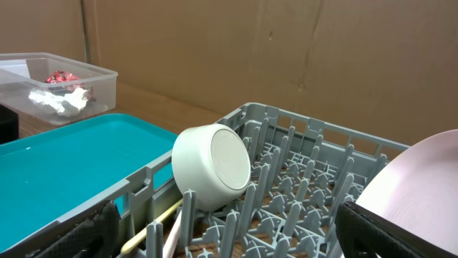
The left/right gap between the gripper fingers and the small white cup measures 0.020 m left.
The off-center distance of the pale pink plate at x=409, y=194 from the gripper centerline is 0.213 m right.
The approach-axis offset between the TCP and the pale pink plate is 0.143 m.
The approach depth from the fingertips to the small white cup is about 0.158 m.
